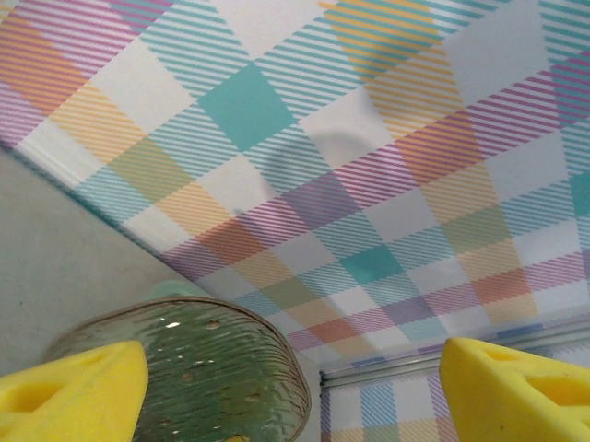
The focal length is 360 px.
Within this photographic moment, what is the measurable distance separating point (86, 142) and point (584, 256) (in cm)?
78.4

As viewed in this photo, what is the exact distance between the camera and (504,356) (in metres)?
0.079

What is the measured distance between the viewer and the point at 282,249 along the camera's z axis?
2.017 ft

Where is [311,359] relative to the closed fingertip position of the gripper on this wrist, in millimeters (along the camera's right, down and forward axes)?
(54, 315, 826)

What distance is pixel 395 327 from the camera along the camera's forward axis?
2.584 feet

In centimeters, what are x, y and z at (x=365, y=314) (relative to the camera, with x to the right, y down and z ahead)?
(15.8, 19.3, 75.5)

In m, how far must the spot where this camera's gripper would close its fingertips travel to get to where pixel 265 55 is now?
0.366

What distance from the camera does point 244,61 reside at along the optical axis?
1.289ft

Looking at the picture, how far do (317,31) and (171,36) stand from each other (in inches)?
6.01

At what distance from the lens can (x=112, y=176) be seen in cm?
51.6

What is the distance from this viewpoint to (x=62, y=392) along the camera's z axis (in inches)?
2.60

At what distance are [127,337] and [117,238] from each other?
248 mm

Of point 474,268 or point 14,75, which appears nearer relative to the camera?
point 14,75

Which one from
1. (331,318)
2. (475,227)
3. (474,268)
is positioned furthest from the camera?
(331,318)

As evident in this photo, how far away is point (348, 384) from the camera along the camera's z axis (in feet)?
3.090

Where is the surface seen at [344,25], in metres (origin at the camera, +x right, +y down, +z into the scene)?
(0.055, -0.199, 0.362)

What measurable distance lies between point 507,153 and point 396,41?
0.213m

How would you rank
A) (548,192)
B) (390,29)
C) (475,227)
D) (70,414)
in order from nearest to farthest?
1. (70,414)
2. (390,29)
3. (548,192)
4. (475,227)

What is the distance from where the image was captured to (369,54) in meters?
0.382

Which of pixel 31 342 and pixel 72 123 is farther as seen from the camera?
pixel 72 123

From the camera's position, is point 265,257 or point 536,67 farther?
point 265,257

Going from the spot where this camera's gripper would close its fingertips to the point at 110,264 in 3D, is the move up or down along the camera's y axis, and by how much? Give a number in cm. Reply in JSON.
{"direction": "down", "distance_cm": 2.9}

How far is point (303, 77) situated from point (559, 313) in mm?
704

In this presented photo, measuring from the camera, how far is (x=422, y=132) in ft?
1.457

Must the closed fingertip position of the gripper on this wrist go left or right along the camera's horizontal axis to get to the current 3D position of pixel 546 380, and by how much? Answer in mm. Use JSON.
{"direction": "right", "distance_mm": 49}

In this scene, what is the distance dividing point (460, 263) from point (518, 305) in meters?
0.198

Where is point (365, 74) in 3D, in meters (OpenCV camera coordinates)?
(0.083, -0.163, 0.397)
